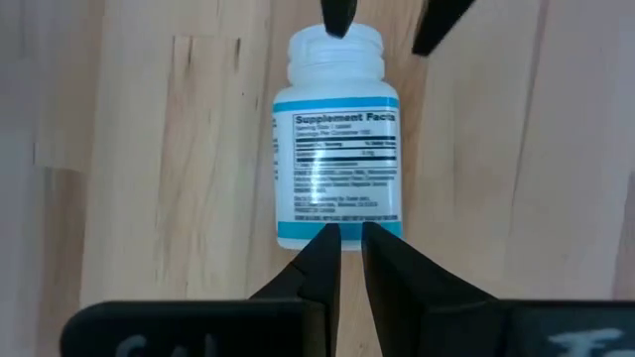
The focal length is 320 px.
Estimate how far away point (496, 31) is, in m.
0.142
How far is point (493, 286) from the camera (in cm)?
14.5
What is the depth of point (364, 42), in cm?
11.0
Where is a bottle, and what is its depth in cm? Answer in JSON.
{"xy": [335, 109], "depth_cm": 10.9}
